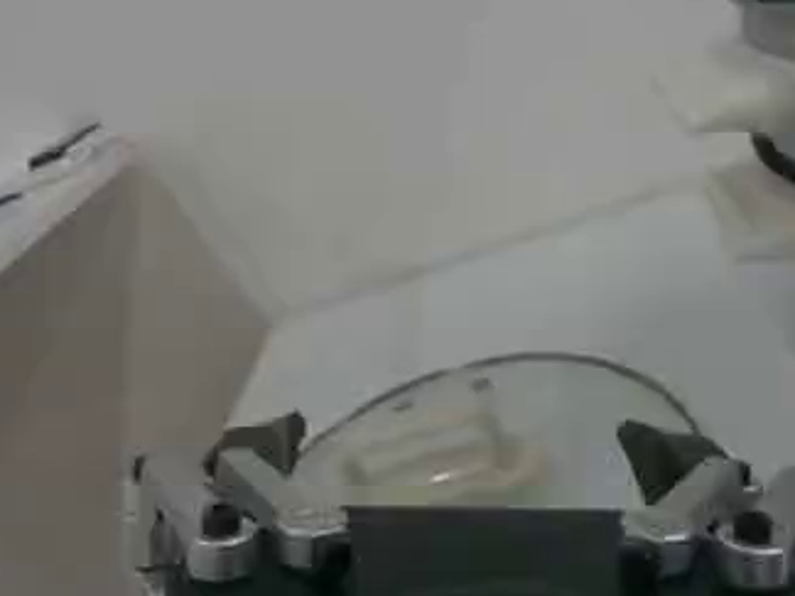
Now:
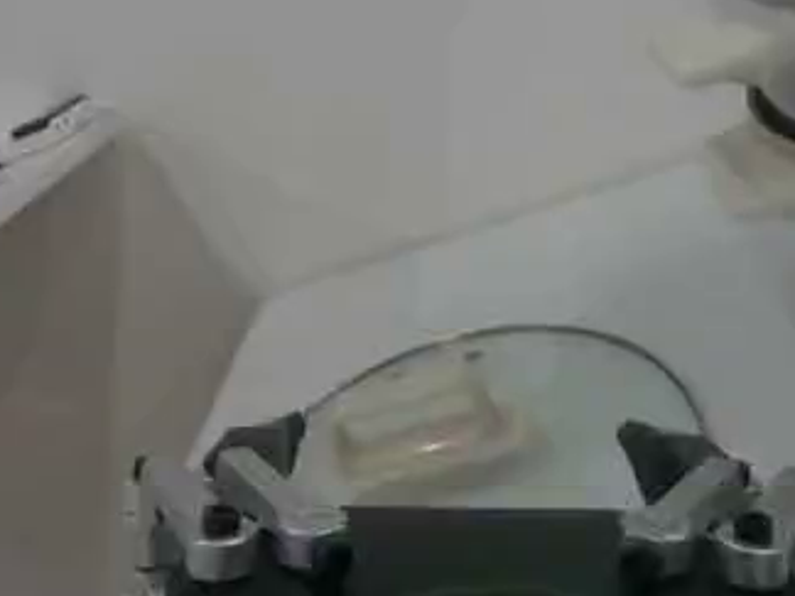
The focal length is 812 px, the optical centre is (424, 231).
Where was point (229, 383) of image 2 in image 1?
[240, 409]
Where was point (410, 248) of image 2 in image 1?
[419, 274]
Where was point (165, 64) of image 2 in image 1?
[178, 94]
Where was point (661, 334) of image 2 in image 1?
[668, 364]
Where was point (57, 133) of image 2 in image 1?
[72, 163]
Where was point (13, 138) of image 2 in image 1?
[30, 167]
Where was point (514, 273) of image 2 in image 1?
[522, 300]
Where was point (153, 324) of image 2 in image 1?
[164, 348]
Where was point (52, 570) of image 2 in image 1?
[63, 591]
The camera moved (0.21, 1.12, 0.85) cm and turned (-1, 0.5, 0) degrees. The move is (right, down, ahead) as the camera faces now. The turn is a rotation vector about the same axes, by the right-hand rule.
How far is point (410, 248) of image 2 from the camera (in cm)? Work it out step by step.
Same point in image 1: (419, 274)
Lens distortion: small
Corrected for the turn = (419, 274) rotated by (1, -0.5, 0) degrees = (412, 260)
Parallax in y = 260 - 248 = 12 px
Pixels from centre = 260 - 231 = 29 px
Depth = (focal length × move down - pixels from centre × move ahead) / parallax = (812 × 1.12 - 29 × 0.85) / 12 = (909.44 - 24.65) / 12 = 884.79 / 12 = 73.7 cm
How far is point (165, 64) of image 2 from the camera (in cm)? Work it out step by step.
Same point in image 1: (178, 94)
Lens distortion: small
Corrected for the turn = (178, 94) rotated by (1, -0.5, 0) degrees = (169, 79)
Parallax in y = 79 - 64 = 15 px
Pixels from centre = 79 - 231 = -152 px
Depth = (focal length × move down - pixels from centre × move ahead) / parallax = (812 × 1.12 - (-152) × 0.85) / 15 = (909.44 - (-129.2)) / 15 = 1038.64 / 15 = 69.2 cm
